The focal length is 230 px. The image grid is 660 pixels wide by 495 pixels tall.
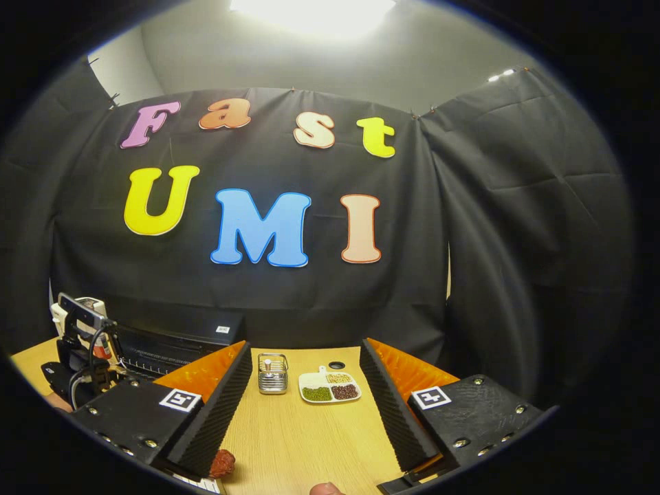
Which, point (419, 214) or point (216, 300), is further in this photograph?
point (419, 214)

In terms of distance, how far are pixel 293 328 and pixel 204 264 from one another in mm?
402

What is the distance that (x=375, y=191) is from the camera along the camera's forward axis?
85.4 cm

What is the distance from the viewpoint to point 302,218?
0.76 meters

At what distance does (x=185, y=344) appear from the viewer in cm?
33.9

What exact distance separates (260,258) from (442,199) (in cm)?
80.9

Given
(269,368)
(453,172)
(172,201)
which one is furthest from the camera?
(453,172)

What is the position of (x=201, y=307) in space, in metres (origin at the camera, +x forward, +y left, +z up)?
(0.645, 0.437, -0.237)

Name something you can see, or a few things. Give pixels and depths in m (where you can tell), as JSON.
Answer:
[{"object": "food", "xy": [223, 462]}, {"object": "oven", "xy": [178, 340], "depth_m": 0.334}]

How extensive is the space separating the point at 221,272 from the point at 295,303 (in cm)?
28.4

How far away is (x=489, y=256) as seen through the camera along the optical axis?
66.4 cm

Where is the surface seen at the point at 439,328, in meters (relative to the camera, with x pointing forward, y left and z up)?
(0.794, -0.473, -0.380)

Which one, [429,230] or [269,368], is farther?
[429,230]

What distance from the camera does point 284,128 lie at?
0.79m

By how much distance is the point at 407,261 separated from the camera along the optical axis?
0.84 metres

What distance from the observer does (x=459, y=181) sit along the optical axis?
2.636ft

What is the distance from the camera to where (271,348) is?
0.69m

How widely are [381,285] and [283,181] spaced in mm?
566
